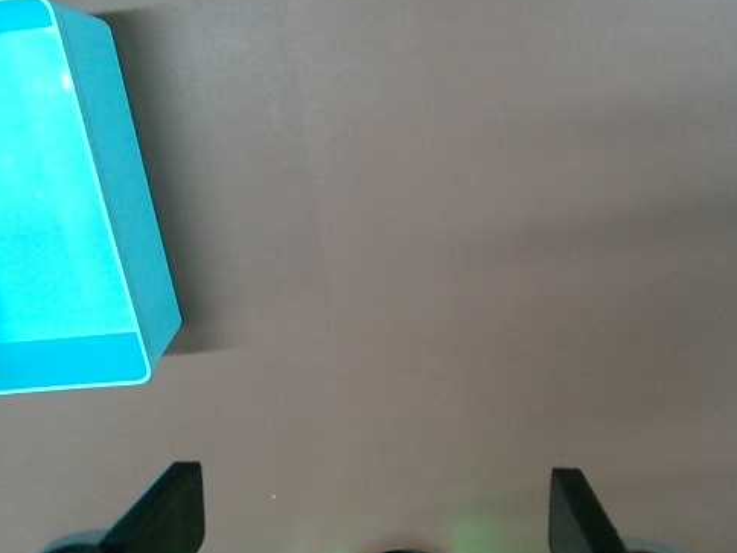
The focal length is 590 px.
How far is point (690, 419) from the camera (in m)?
0.642
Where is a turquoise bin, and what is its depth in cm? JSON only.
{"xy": [49, 294], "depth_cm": 60.6}
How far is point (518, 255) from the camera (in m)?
0.583
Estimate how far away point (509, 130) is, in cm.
54.3
